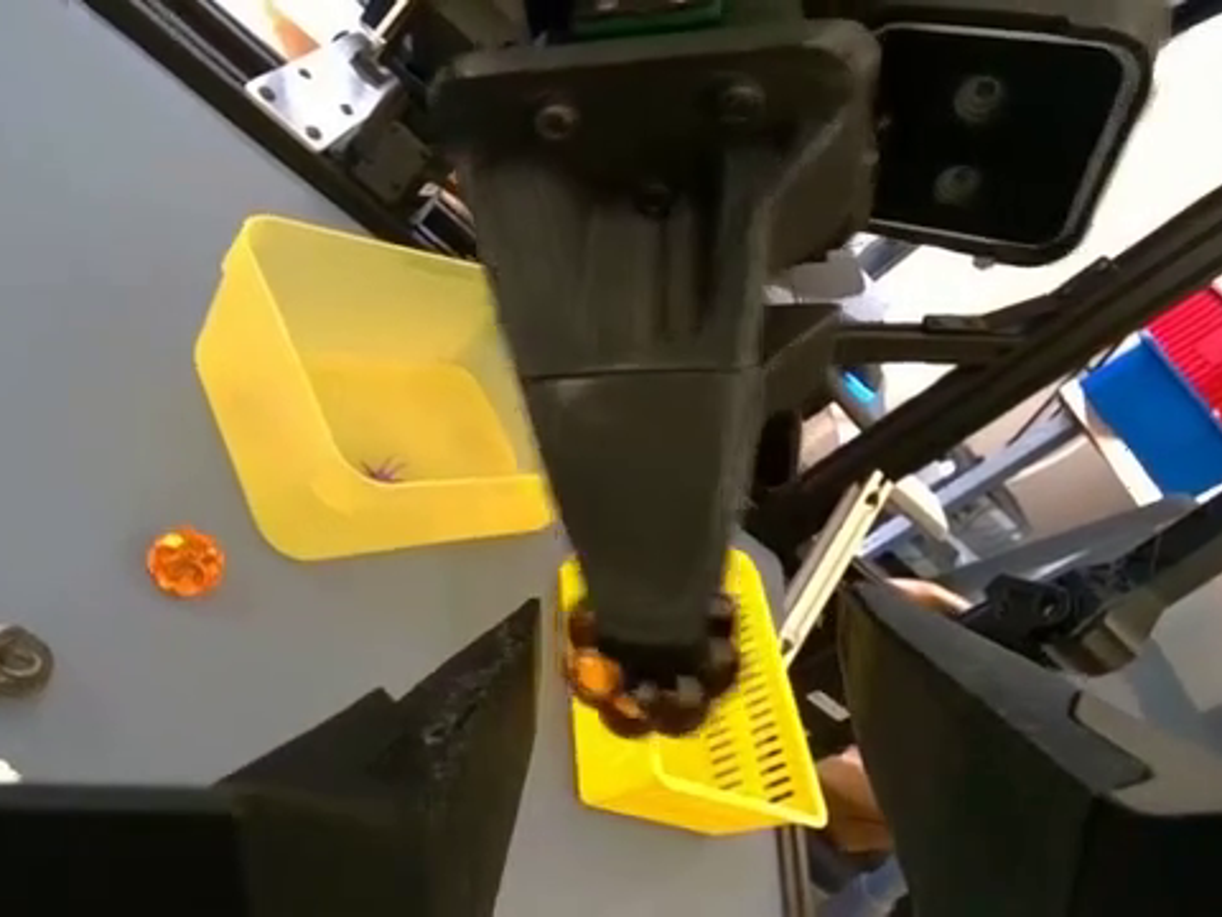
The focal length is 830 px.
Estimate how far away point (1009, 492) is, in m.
2.586
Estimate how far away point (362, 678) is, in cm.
31.0
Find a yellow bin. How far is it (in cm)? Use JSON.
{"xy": [352, 355], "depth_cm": 40.3}
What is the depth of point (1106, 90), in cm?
13.1
